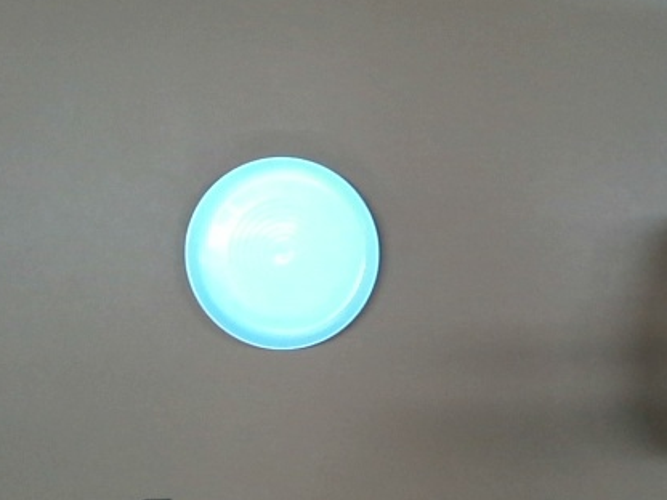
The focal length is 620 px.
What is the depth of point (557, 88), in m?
0.625
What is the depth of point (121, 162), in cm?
60.4
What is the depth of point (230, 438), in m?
0.623
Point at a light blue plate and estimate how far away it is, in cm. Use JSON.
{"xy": [282, 249], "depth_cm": 60.9}
